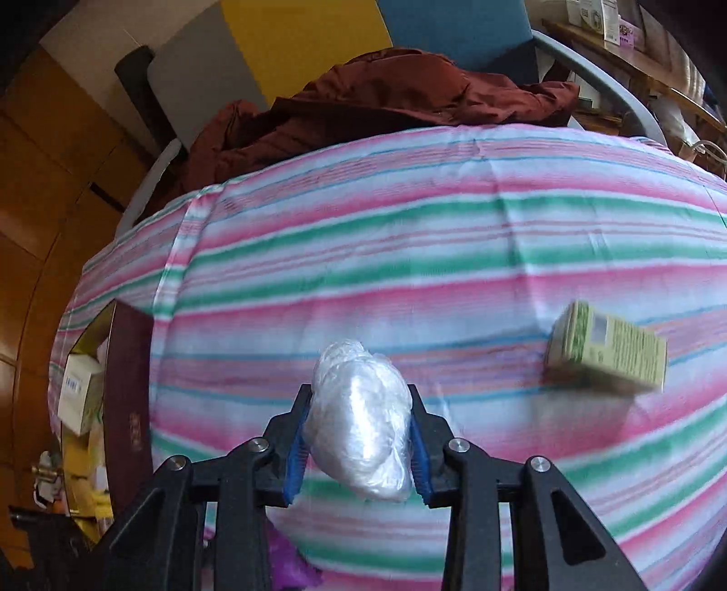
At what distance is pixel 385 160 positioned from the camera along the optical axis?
218 mm

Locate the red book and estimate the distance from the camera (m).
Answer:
(127,400), 0.183 m

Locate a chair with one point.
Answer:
[454, 27]

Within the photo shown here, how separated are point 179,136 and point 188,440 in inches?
39.32

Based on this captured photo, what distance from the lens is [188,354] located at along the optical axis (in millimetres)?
210

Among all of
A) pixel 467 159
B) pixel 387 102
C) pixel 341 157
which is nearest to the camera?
pixel 467 159

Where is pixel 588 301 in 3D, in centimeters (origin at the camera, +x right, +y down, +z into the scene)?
(14.1, -1.0, 12.7)

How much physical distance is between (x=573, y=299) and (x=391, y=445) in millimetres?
138

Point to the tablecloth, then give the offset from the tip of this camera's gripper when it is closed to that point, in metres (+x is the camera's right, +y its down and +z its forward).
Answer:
(409,237), offset (0.034, -0.091, 0.053)

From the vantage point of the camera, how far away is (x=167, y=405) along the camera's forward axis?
0.20 meters

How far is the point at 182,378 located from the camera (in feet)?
0.66

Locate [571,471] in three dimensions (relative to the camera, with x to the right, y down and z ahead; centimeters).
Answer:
(11.6, 8.4, 10.0)

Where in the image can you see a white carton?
(79,393)

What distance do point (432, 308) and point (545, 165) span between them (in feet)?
0.54

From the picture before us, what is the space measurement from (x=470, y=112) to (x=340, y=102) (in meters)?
0.16

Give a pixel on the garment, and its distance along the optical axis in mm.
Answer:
(386, 100), 268 mm

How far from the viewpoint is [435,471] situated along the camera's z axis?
71 millimetres

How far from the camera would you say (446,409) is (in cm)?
13.8

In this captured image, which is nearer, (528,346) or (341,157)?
(528,346)

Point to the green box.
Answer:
(607, 355)

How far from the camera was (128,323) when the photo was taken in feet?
0.69

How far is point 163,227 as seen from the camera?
1.080 ft

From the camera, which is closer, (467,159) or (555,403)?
(555,403)
